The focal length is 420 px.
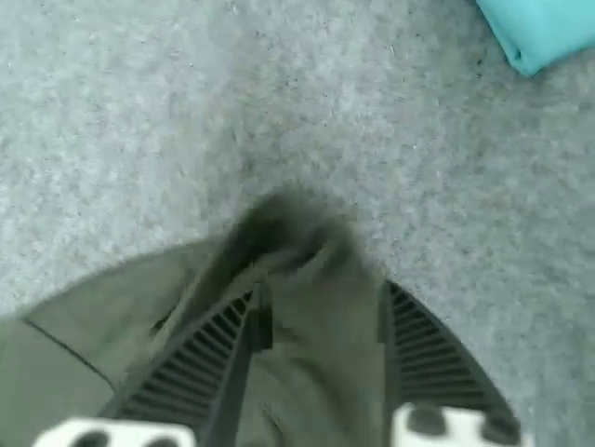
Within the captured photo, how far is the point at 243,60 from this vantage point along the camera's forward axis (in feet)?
0.89

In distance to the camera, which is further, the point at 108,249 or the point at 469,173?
the point at 108,249

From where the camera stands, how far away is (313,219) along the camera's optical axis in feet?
0.79

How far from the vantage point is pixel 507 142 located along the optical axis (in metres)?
0.24

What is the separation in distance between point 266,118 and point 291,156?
0.03 metres

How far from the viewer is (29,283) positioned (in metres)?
0.27

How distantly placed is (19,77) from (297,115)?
0.20m

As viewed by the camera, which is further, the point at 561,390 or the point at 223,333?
the point at 561,390

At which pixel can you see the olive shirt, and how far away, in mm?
[297,243], 235 mm

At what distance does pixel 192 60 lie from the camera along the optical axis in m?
0.28

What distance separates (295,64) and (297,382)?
7.41 inches

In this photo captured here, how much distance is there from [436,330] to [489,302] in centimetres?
14.3

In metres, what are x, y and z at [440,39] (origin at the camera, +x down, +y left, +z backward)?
(-0.110, -0.086, -0.252)

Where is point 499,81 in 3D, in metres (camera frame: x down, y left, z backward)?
(-0.082, -0.118, -0.244)

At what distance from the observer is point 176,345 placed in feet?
0.33

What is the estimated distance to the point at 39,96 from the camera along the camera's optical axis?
0.29 metres

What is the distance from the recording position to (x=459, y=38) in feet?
0.82

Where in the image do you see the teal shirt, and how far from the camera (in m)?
(545,29), 0.224 m

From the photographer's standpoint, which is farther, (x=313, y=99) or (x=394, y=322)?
(x=313, y=99)
